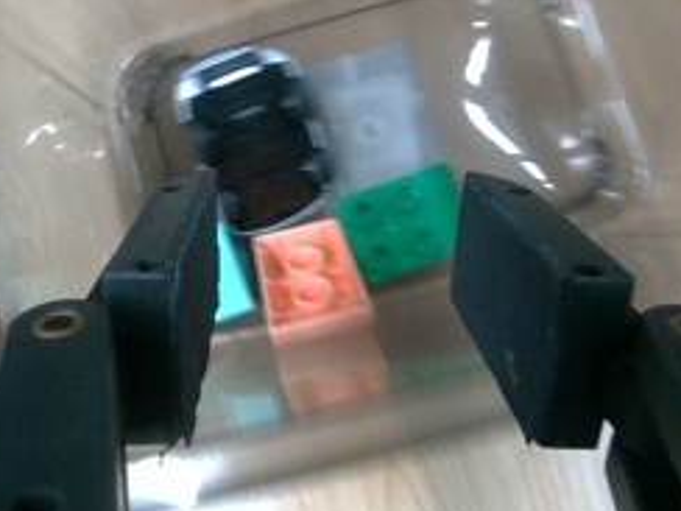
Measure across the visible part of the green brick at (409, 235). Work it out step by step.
True size: about 3.2 cm
Edge pixels: (391, 183), (422, 270)
Size in the image = sqrt((422 - 391)^2 + (270 - 183)^2) = 92 px
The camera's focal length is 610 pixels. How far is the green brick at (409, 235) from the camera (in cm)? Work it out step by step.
Distance = focal length * true size / size in the image = 610 * 3.2 / 92 = 21.2 cm
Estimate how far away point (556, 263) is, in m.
0.074
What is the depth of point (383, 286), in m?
0.235
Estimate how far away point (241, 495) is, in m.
0.108
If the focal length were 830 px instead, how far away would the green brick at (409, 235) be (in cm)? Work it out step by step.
Distance = focal length * true size / size in the image = 830 * 3.2 / 92 = 28.9 cm
